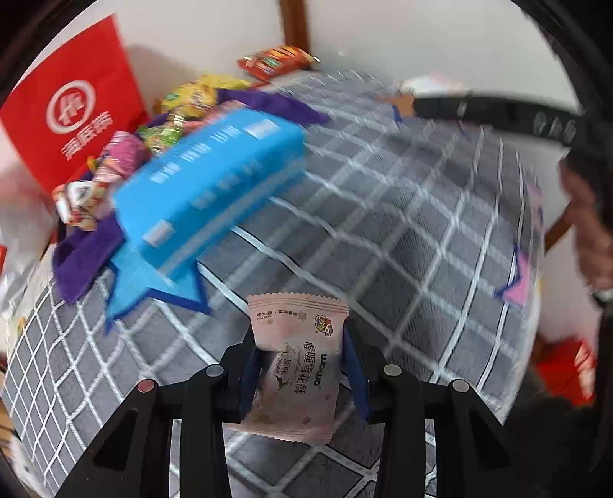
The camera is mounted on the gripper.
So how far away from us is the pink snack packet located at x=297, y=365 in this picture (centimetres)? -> 9.6 cm.
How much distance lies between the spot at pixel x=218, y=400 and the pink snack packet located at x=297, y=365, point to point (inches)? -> 1.6 in.
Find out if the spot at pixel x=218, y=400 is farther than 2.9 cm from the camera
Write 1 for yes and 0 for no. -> 1
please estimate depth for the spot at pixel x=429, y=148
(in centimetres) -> 23.0 cm.
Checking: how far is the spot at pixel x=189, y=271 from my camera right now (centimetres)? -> 17.3 cm.
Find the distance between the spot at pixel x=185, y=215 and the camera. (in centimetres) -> 14.0 cm.
